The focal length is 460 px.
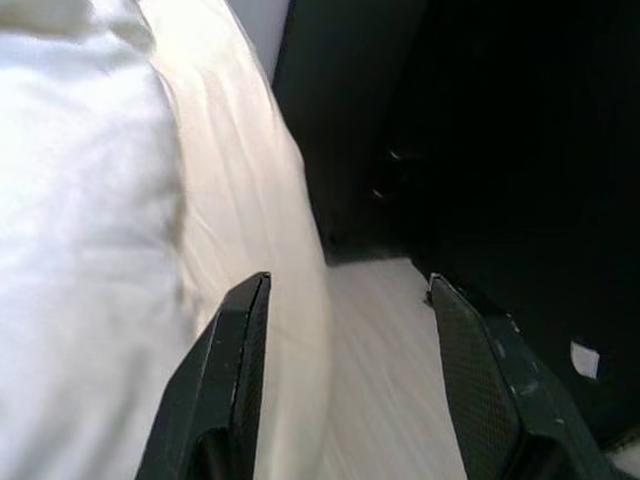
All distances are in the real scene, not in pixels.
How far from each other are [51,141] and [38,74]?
0.035m

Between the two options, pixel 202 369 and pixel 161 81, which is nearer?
pixel 202 369

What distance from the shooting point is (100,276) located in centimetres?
16.4

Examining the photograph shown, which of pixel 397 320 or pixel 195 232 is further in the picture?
pixel 397 320

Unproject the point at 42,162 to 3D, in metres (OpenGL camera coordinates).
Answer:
(-0.110, 0.031, -0.179)

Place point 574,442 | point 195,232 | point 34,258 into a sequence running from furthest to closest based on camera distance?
point 195,232 → point 34,258 → point 574,442

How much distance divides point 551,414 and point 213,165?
0.215 metres

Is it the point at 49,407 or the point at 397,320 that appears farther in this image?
the point at 397,320

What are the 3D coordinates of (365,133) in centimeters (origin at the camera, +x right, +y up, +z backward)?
(8.0, 18.7, -82.0)

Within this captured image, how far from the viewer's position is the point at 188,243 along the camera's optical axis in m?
0.217

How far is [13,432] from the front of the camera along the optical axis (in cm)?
11.4

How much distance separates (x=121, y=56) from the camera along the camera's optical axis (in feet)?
0.745

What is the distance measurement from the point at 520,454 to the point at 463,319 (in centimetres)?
2.7

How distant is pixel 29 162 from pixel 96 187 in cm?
2.6

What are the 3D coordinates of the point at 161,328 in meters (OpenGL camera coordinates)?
(-0.058, -0.033, -0.169)

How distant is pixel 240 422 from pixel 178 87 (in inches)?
9.55

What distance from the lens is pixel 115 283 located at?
0.167m

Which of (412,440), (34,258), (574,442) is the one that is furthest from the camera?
(412,440)

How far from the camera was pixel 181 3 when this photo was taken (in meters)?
0.333

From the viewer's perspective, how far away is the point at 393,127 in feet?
2.664

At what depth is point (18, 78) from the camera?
0.190 meters

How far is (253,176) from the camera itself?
0.265m

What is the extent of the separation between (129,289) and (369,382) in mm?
679
